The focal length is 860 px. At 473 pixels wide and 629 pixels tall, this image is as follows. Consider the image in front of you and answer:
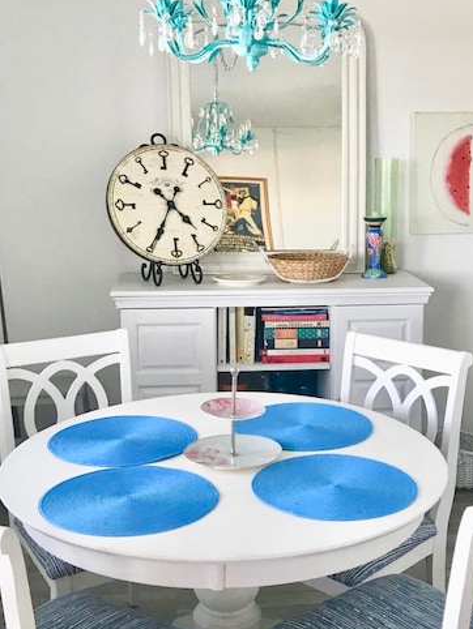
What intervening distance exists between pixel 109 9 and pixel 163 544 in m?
2.61

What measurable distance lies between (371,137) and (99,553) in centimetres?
254

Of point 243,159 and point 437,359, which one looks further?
point 243,159

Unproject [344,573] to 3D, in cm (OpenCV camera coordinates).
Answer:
(28, 66, 220)

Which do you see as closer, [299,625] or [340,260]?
[299,625]

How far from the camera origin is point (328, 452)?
214 centimetres

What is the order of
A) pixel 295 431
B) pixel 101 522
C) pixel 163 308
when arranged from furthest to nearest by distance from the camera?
pixel 163 308, pixel 295 431, pixel 101 522

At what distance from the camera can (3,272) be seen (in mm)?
3761

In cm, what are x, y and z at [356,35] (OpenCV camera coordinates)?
(26, -60, 184)

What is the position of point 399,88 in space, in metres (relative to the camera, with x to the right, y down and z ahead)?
(0.71, -0.99, 3.70)

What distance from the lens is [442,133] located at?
374 centimetres

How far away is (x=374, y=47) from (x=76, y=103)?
1291mm

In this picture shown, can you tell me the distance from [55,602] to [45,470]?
0.30m

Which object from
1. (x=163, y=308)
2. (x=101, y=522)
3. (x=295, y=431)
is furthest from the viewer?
(x=163, y=308)

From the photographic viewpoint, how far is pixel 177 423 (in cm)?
236

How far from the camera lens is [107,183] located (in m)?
3.61

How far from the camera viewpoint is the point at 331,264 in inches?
137

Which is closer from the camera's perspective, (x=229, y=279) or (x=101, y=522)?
(x=101, y=522)

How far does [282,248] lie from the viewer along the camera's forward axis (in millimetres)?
3754

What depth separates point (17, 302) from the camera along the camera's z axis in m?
3.79

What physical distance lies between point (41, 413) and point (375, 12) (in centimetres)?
225

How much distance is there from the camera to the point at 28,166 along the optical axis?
3690 mm

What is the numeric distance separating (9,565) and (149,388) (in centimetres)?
208
